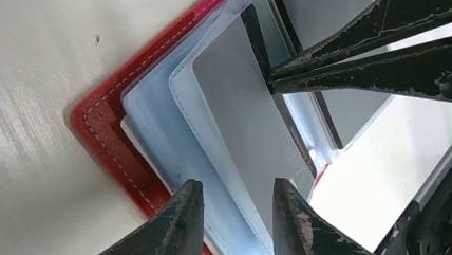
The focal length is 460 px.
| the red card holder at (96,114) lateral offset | left: 4.2 centimetres |
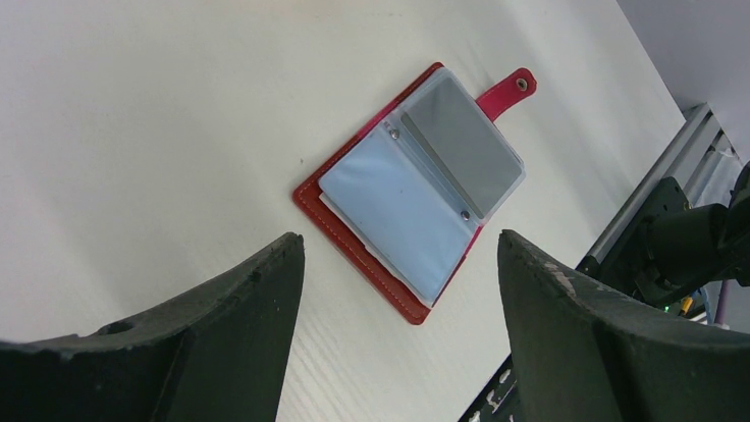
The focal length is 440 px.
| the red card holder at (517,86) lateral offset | right: 8.5 centimetres |
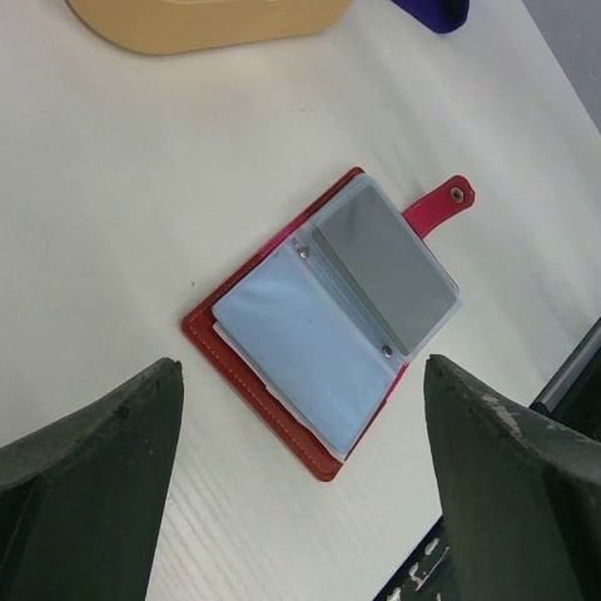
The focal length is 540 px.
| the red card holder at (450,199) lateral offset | right: 8.9 centimetres |
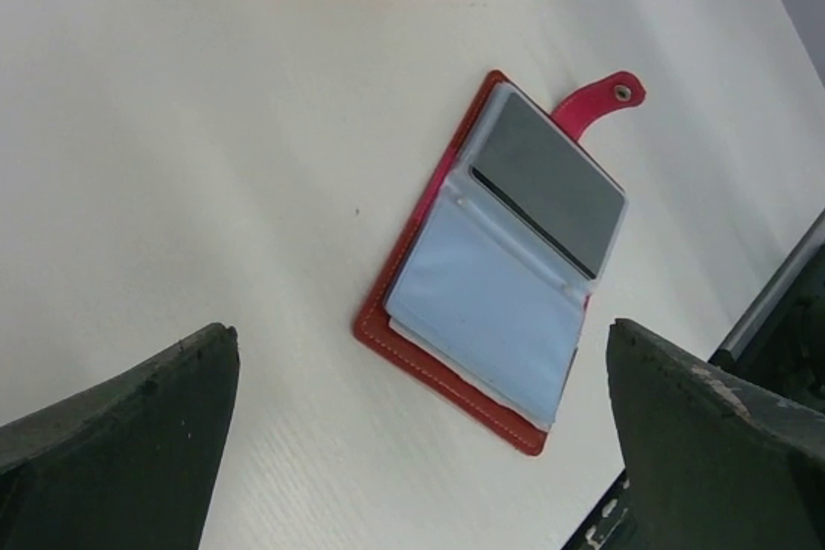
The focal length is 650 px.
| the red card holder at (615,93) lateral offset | right: 9.9 centimetres |
